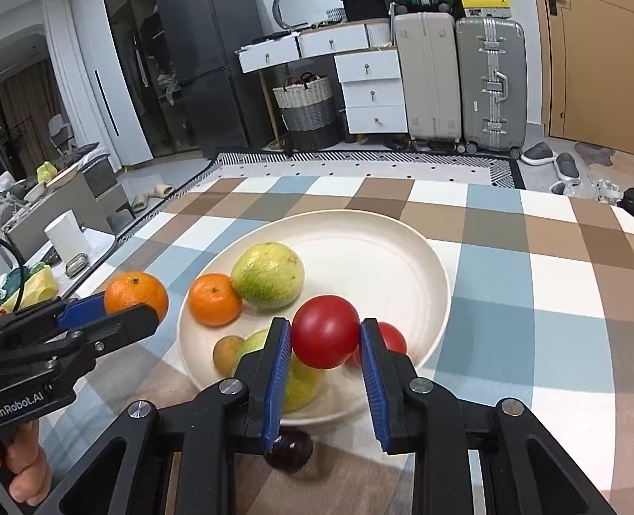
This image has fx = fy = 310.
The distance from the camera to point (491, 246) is 23.9 cm.
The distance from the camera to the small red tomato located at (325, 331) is 11.4 cm.
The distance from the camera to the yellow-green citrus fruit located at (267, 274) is 20.3 cm.
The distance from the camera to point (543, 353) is 15.2 cm.
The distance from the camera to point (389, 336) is 16.0 cm.
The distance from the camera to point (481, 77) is 110.9 cm.
